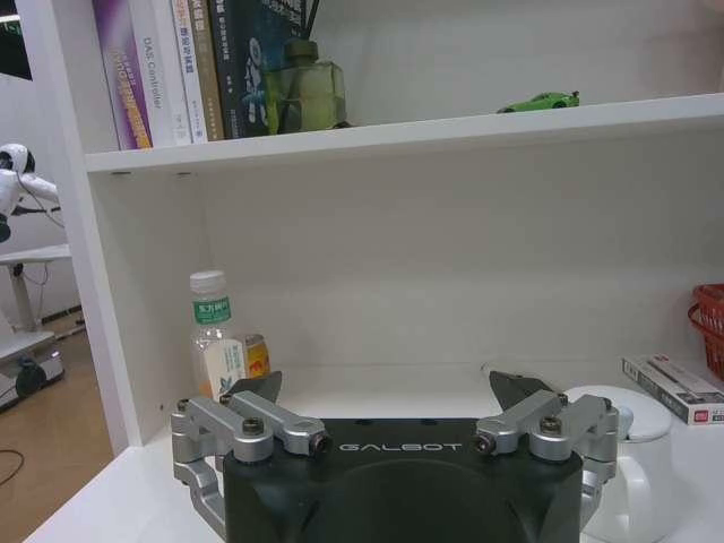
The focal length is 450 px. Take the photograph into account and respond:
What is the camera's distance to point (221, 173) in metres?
0.694

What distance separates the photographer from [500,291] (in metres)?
0.670

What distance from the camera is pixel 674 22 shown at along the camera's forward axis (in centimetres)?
56.7

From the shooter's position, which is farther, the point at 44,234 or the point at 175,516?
the point at 44,234

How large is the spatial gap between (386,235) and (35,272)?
4.305 meters

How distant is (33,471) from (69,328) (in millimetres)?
2263

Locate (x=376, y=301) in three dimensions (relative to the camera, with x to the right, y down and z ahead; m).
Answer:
(0.022, 0.038, 0.703)

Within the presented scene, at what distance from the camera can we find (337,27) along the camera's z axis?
24.60 inches

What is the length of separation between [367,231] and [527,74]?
0.312 meters

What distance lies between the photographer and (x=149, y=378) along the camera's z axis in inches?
22.00

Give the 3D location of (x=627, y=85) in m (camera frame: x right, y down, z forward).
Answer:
(0.356, -0.258, 0.589)

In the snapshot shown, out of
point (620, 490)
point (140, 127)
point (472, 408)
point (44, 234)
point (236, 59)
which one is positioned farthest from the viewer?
point (44, 234)

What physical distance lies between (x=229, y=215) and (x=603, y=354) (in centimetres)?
61.9

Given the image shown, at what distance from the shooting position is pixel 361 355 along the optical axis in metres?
0.727

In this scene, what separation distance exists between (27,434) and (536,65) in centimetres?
258.8

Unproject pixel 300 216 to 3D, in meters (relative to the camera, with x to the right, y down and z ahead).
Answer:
(-0.096, -0.095, 0.690)

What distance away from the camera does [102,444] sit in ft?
6.486

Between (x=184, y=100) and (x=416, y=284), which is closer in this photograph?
(x=184, y=100)

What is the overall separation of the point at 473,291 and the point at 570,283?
0.464ft

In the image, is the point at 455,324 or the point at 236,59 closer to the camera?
the point at 236,59

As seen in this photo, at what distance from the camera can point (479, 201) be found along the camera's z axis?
25.41 inches

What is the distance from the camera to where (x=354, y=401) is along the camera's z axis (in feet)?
2.021

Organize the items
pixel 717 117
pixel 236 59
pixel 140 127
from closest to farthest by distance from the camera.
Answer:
pixel 717 117 → pixel 236 59 → pixel 140 127
